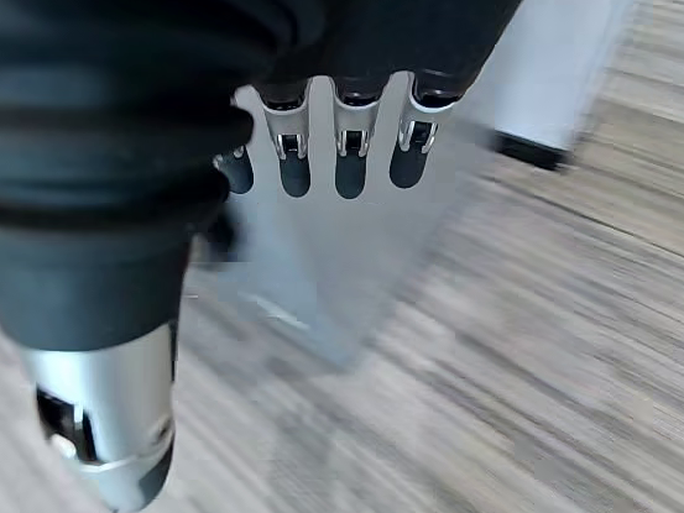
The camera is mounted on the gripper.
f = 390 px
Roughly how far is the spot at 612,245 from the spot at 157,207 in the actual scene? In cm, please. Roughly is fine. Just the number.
76
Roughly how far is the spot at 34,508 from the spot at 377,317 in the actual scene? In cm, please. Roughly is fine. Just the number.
60
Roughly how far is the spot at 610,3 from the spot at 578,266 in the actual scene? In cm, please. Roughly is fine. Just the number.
36
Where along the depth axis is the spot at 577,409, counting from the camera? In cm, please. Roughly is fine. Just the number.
54
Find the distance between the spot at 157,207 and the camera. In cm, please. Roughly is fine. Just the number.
6
